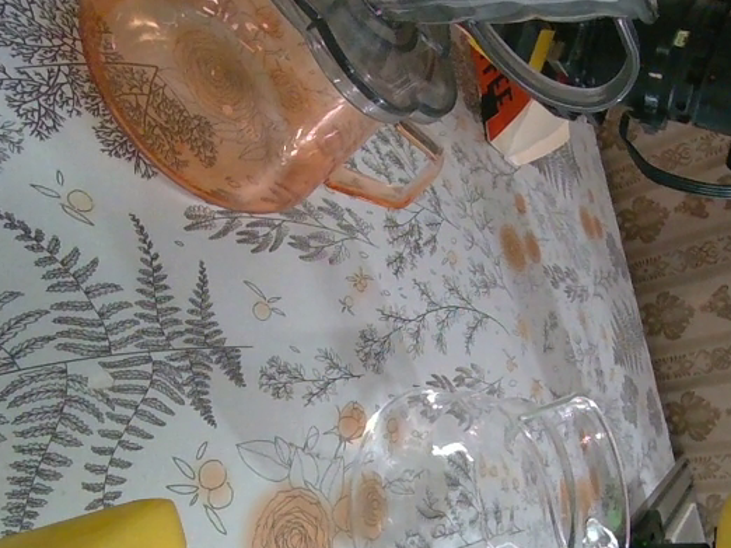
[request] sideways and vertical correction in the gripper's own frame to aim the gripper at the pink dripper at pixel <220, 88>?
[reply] The gripper should go 3.8 in to the left and 2.4 in up.
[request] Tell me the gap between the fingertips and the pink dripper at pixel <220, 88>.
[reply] 8.4 in away.
